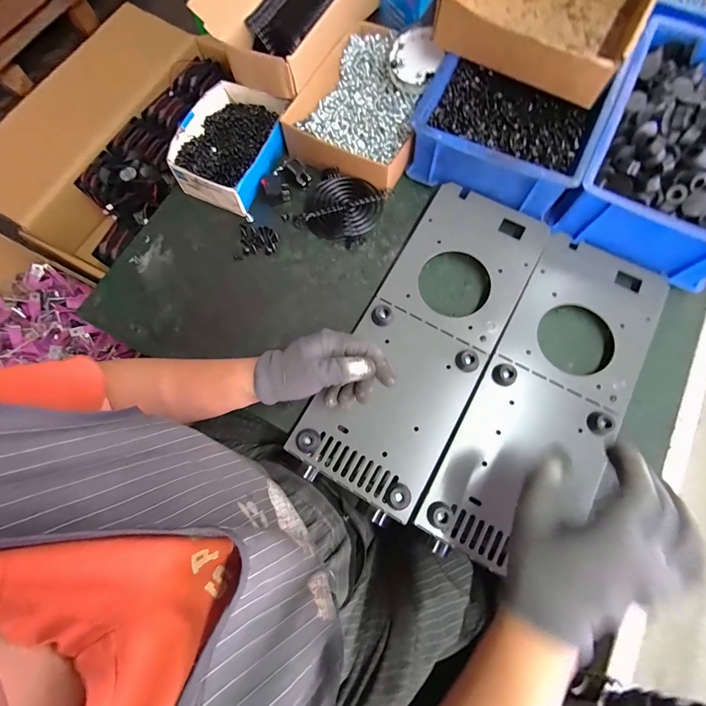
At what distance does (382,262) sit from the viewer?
44.7cm

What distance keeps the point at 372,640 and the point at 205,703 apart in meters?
0.313

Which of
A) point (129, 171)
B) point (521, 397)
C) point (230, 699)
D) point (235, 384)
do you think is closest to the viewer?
point (230, 699)

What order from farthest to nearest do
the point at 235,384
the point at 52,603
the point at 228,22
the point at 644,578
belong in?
the point at 228,22 > the point at 235,384 > the point at 644,578 > the point at 52,603

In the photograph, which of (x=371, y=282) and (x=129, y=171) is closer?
(x=371, y=282)

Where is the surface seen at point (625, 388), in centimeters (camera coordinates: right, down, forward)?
(30.0, 3.9, 37.9)

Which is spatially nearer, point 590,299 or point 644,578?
point 644,578

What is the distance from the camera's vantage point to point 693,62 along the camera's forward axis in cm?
42.6

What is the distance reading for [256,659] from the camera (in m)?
0.220

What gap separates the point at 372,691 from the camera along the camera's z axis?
1.343 feet

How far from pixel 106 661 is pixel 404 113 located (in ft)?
1.950

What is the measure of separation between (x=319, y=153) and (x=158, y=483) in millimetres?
423

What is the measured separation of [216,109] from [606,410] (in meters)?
0.629

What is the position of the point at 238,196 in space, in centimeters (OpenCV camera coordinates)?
(-14.4, -19.7, 43.3)

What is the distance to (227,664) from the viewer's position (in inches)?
8.12

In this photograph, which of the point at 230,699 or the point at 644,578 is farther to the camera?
the point at 644,578

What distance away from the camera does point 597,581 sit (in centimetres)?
22.4

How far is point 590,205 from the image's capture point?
1.287 ft

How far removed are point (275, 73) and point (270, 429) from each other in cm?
47.8

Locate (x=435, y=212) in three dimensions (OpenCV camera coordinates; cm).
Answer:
(10.6, -17.9, 43.9)

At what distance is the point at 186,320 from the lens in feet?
1.409

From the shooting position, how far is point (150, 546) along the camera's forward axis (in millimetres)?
214

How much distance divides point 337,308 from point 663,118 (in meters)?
0.431
